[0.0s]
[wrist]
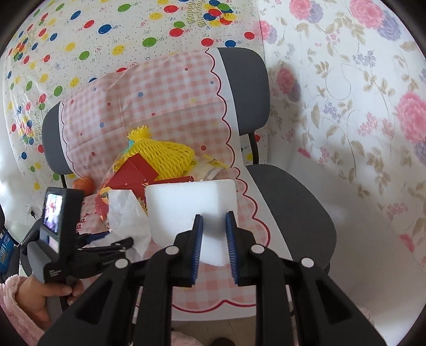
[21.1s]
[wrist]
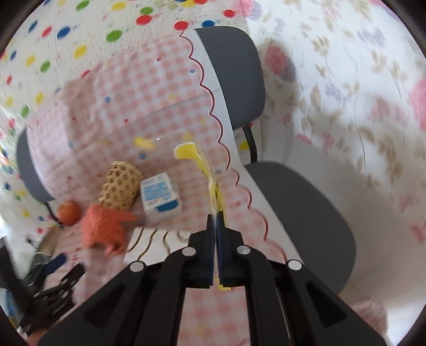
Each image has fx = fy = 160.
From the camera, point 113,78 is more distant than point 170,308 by two hundred twenty-three millimetres.
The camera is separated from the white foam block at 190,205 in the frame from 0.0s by one hundred twenty-eight millimetres.
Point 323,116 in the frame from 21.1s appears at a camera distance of three hundred sixty-three millimetres.
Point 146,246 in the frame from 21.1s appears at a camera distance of two hundred forty-three millimetres.
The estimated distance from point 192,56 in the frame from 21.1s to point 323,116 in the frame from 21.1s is three hundred seventy-seven millimetres.
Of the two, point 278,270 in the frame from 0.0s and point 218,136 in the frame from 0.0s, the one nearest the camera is point 278,270 in the frame from 0.0s.
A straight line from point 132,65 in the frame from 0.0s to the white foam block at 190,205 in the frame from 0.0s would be six hundred ten millimetres long.
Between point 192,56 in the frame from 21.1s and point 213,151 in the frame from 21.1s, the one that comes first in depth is point 192,56 in the frame from 21.1s.
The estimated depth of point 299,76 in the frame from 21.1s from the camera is three hundred sixty-nine millimetres.
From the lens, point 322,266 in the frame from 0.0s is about one hundred eighty-two millimetres away.
